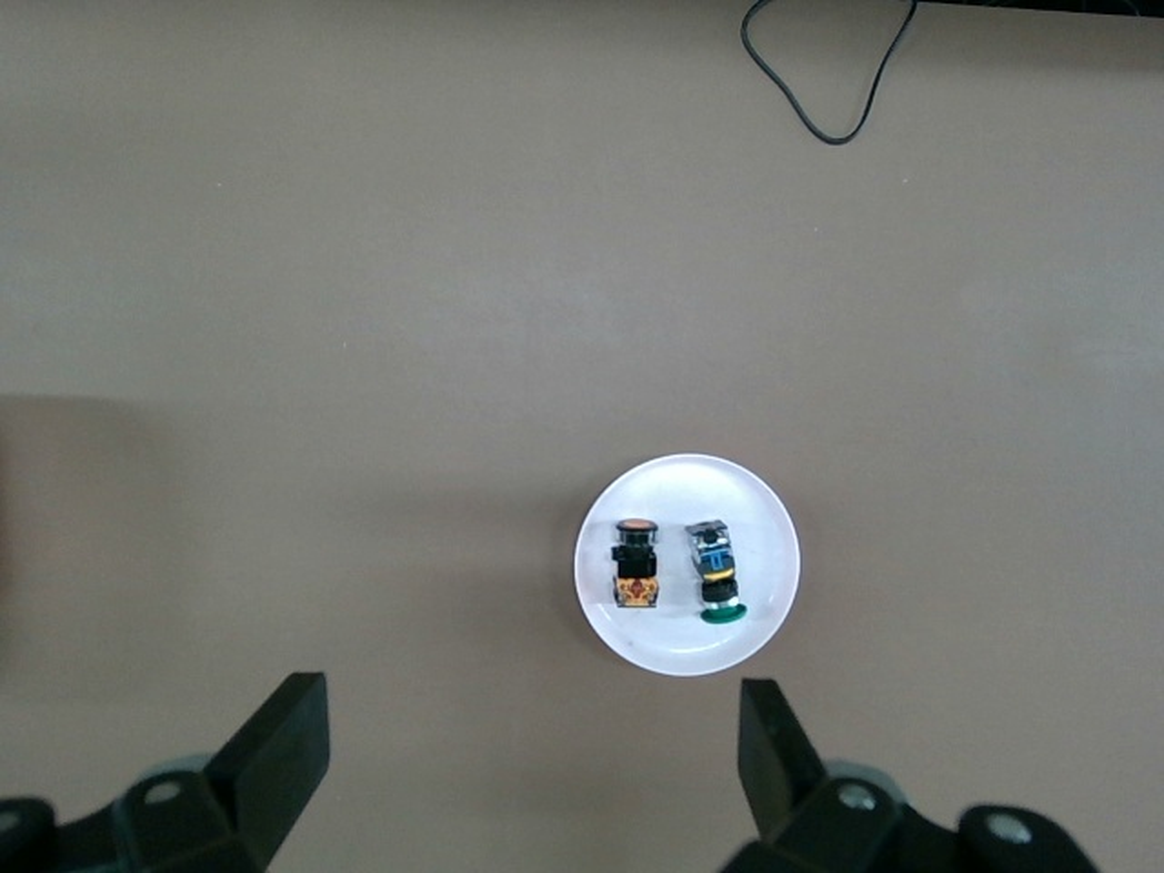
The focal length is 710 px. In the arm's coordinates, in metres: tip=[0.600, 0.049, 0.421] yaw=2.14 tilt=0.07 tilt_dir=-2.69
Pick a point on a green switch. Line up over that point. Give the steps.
Green switch: pixel (713, 571)
Spot straight below the gripper: (564, 489)
Error right in the image: about 0.118 m
Error up in the image: about -0.062 m
Image right, in the arm's axes = (cos(yaw), sin(yaw)) = (cos(2.14), sin(2.14)) = (-0.539, 0.842)
Image up, in the arm's axes = (-sin(yaw), cos(yaw)) = (-0.842, -0.539)
Move = error right * image right + error up * image up = 0.118 * (-0.539, 0.842) + (-0.062) * (-0.842, -0.539) = (-0.011, 0.133) m
Target = tip + move = (0.600, 0.049) + (-0.011, 0.133) = (0.589, 0.182) m
Length of the move = sqrt((-0.011)^2 + 0.133^2) = 0.133 m
Lined up before moving (within 0.02 m)? 0.133 >= 0.02, so no
